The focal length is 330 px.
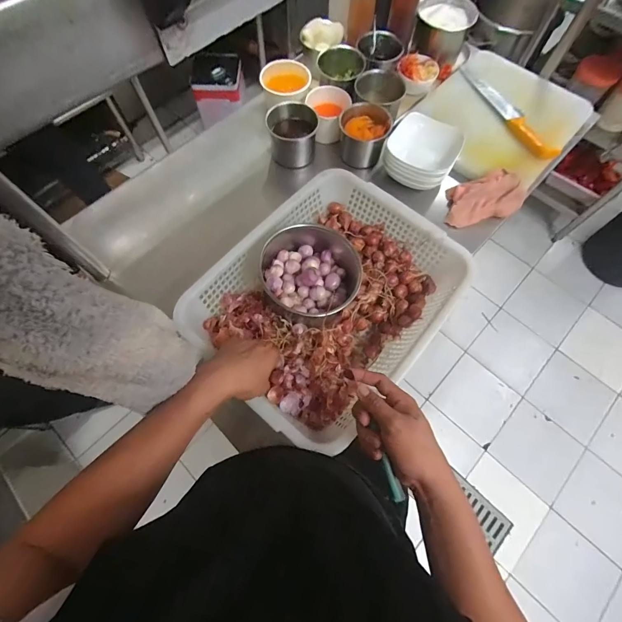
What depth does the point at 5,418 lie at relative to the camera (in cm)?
102.0

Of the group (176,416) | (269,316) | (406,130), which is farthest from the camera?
(406,130)

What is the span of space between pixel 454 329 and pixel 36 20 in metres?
1.653

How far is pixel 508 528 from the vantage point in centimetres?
124.6

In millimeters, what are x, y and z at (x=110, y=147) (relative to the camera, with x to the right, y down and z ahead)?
(-1017, -828, 1666)

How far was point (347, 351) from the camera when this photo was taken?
2.044 ft

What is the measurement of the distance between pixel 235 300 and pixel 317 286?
0.149m

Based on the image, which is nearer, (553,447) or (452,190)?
(452,190)

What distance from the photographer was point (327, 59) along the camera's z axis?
824 millimetres

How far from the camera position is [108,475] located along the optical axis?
0.338 m

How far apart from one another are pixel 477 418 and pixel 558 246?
38.89 inches

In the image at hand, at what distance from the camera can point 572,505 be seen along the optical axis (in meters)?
1.254

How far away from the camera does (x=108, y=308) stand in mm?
172

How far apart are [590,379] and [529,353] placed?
0.268m

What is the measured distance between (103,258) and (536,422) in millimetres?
1654

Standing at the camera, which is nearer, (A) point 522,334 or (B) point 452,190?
(B) point 452,190

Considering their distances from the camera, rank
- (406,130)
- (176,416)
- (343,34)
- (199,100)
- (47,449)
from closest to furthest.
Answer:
(176,416), (406,130), (343,34), (47,449), (199,100)

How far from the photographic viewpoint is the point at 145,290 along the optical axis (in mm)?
687

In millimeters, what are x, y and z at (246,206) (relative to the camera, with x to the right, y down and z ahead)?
(-154, -246, 779)

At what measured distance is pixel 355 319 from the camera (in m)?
0.639

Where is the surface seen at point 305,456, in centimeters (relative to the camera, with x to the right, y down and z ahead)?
(-0.7, 18.9, 42.7)

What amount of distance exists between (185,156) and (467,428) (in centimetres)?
142.3

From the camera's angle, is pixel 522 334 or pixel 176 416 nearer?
pixel 176 416
